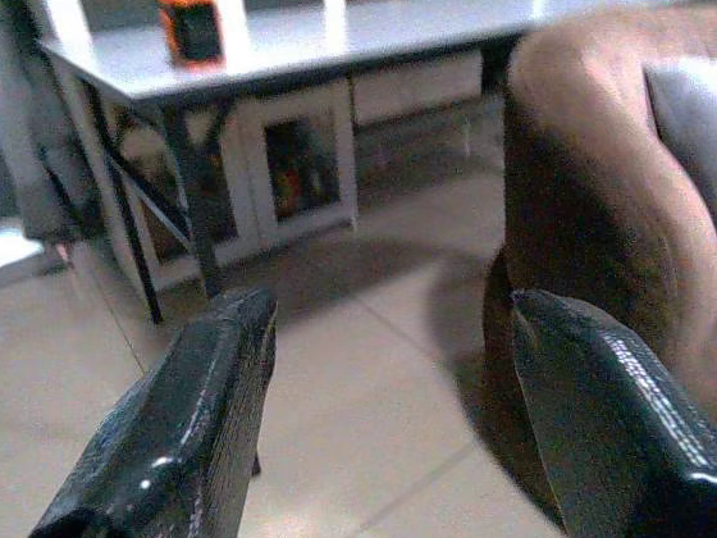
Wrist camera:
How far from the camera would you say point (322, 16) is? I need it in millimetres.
1059 millimetres
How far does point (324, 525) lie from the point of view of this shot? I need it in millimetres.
875 millimetres
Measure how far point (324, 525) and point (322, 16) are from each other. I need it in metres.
0.963 metres
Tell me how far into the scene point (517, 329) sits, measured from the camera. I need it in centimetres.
10.7 centimetres
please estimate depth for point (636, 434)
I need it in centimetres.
6.3 centimetres
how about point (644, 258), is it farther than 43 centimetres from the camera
yes
